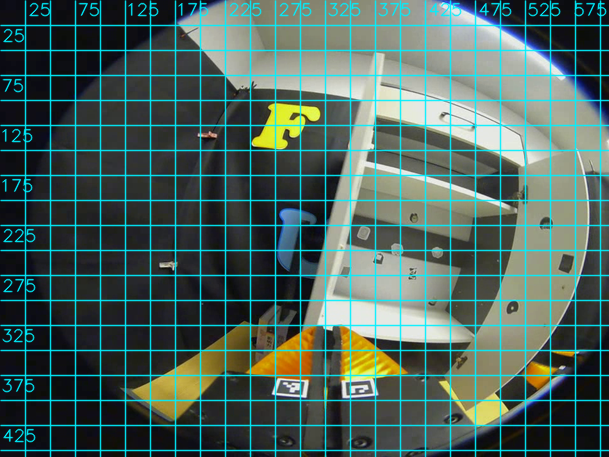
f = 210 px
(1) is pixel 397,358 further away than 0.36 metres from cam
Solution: Yes.
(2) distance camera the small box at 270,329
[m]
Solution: Its depth is about 0.558 metres.
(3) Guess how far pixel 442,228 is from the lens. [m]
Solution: 0.627 metres or so.
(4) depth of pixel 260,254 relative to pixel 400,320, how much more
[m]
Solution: My estimate is 0.362 metres.
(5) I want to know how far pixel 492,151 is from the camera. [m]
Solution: Roughly 0.342 metres.
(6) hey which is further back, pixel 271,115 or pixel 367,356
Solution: Pixel 271,115 is deeper.
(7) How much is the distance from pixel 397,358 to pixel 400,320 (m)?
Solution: 0.214 metres
